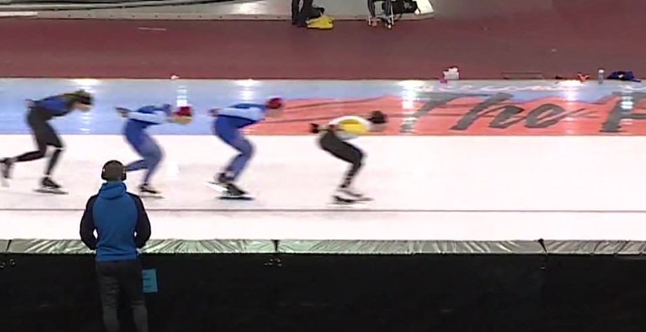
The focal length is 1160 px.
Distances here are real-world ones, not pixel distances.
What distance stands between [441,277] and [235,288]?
51.9 inches

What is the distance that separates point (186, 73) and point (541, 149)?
504 cm

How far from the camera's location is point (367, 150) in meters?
11.2

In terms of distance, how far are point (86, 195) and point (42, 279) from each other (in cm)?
250

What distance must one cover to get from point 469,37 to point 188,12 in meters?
4.21

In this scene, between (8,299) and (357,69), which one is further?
(357,69)

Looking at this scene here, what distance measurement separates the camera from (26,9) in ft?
56.7

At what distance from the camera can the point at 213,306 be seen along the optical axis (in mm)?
7480

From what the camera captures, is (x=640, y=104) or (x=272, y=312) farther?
(x=640, y=104)

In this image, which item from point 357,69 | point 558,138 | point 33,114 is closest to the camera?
point 33,114

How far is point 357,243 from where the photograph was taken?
24.4 ft

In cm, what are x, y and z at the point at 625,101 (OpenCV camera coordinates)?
(345, -74, 1308)

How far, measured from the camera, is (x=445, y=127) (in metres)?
12.1

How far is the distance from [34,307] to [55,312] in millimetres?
137

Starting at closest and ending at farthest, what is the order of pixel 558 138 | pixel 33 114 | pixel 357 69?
pixel 33 114, pixel 558 138, pixel 357 69

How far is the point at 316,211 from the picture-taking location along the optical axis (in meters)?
9.57

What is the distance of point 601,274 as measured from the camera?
24.0ft

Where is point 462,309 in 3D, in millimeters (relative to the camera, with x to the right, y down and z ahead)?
(901, 924, 7464)

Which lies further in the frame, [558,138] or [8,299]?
[558,138]

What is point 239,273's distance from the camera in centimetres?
739

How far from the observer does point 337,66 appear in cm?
1475

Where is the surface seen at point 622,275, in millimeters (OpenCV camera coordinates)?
(1907, 698, 7323)

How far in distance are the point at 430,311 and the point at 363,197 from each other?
2.50m
